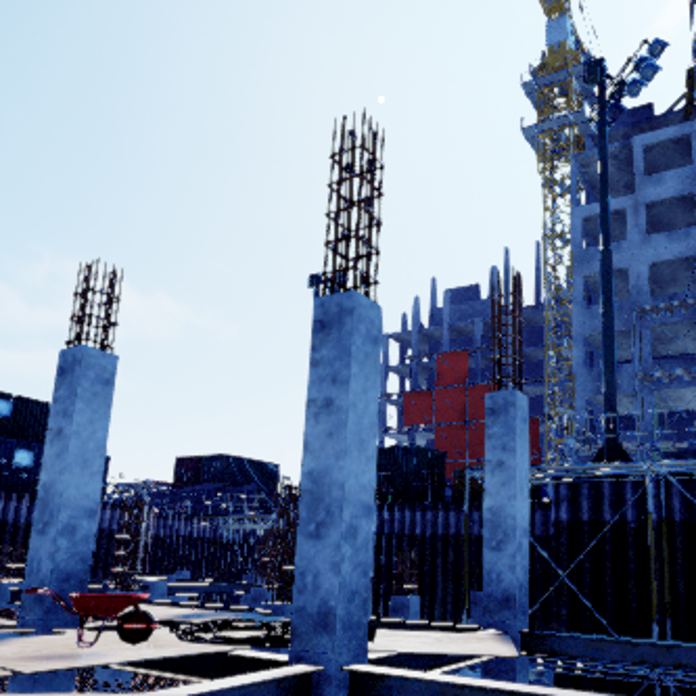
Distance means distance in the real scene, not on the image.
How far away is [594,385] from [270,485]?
28.2 metres

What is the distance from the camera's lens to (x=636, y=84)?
58.5 ft

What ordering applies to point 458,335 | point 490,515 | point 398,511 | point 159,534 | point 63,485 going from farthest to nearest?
point 458,335 → point 159,534 → point 398,511 → point 490,515 → point 63,485

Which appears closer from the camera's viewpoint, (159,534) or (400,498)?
(400,498)

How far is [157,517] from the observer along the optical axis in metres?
40.1

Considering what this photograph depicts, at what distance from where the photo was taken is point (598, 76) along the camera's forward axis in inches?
724

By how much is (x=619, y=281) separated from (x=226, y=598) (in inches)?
1304

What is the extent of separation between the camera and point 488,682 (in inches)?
235

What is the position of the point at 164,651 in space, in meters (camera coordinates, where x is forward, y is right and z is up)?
(7.15, -1.93, -3.27)

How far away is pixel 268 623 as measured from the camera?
883cm

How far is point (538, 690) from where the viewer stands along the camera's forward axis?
18.4 feet

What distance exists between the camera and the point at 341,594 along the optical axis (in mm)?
6908

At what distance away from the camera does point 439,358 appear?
72.0 metres

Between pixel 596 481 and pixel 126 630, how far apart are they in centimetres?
1093

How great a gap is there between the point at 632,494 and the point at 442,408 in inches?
2215

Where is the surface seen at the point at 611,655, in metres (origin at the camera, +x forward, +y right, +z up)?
(9.70, 4.17, -4.85)

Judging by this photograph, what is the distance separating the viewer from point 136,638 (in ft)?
24.9

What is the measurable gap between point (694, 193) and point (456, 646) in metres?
38.5

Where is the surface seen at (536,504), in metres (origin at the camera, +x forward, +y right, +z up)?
(23.29, 6.92, -5.75)

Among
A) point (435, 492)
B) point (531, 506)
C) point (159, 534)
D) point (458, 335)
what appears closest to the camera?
point (531, 506)

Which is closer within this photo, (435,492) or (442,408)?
(435,492)

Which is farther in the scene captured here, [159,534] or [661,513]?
[159,534]

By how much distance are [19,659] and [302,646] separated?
2.65 m
